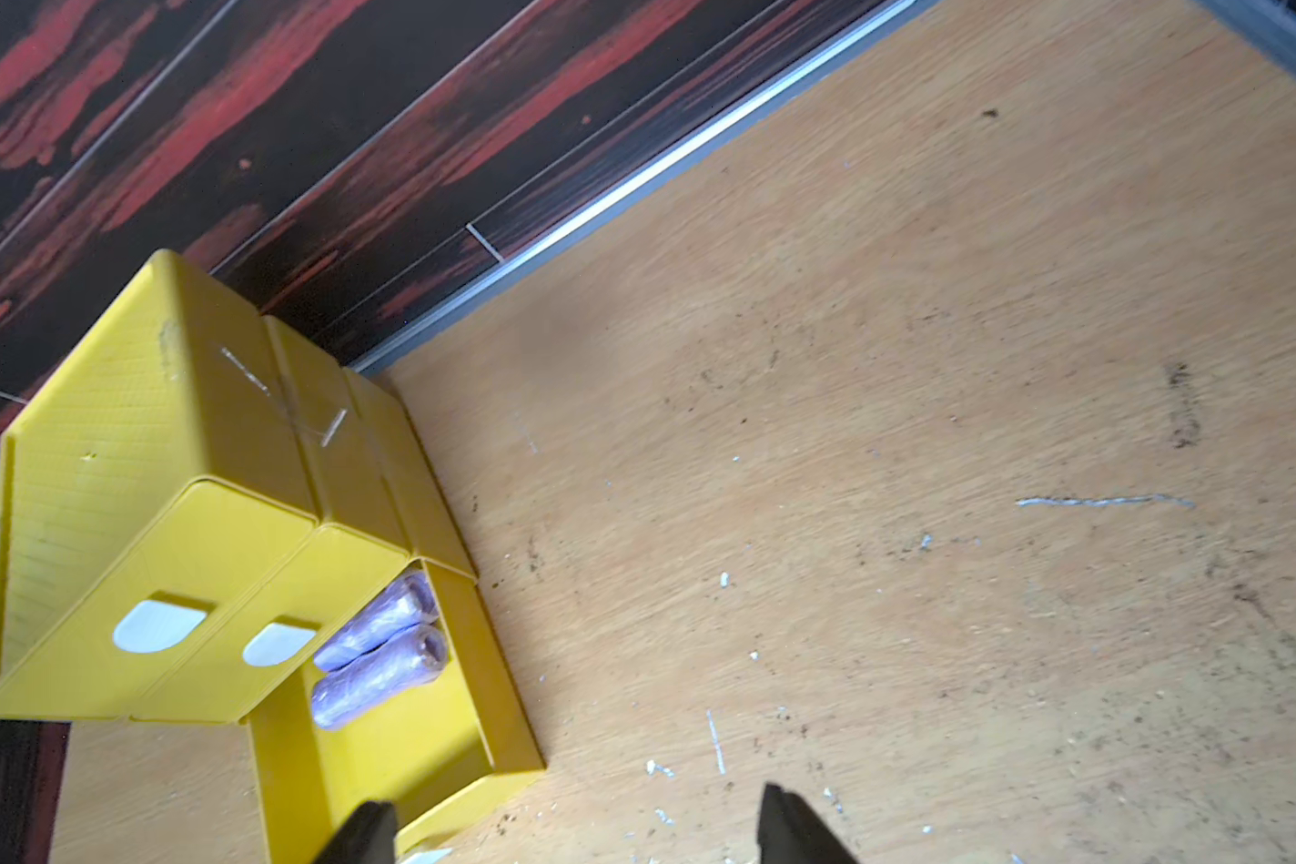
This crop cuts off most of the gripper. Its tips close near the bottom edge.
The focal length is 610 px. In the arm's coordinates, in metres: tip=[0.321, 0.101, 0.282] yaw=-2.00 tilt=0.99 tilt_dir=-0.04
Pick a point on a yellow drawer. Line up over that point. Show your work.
Yellow drawer: at (132, 470)
Where the gripper would land: (832, 797)
Error right in the picture ≈ -0.296 m
Error up in the picture ≈ 0.143 m
Picture right, in the arm's axes = (cos(yaw), sin(yaw)) = (cos(-2.00), sin(-2.00)) = (-0.416, -0.909)
Picture up, in the arm's axes = (-sin(yaw), cos(yaw)) = (0.909, -0.416)
Move = error right × picture right + error up × picture up = -0.296 × (-0.416, -0.909) + 0.143 × (0.909, -0.416) = (0.253, 0.210) m
Goal = tip + move = (0.321, 0.101) + (0.253, 0.210) = (0.574, 0.311) m
Length of the move = √(0.253² + 0.210²) = 0.329 m
Lined up before the move (within 0.02 m)? 0.329 ≥ 0.02, so no
